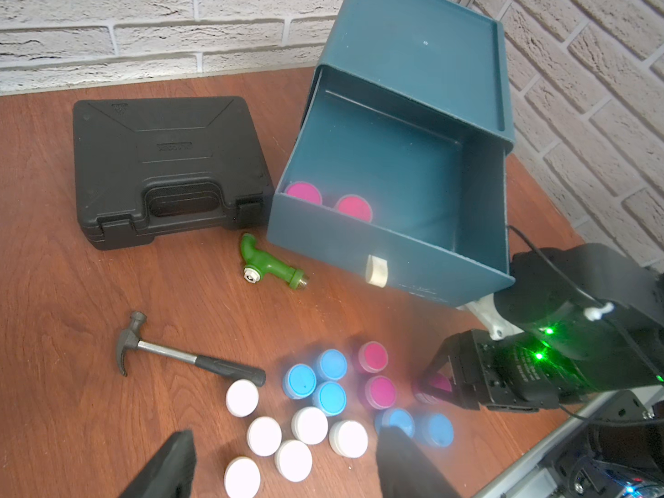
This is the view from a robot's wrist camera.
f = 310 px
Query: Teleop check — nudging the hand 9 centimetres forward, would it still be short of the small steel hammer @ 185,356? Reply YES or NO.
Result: YES
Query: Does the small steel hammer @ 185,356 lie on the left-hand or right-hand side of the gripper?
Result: left
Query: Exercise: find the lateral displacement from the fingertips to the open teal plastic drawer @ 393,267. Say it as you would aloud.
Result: right eight centimetres
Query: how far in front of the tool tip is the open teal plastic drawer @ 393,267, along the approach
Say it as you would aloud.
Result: fifteen centimetres
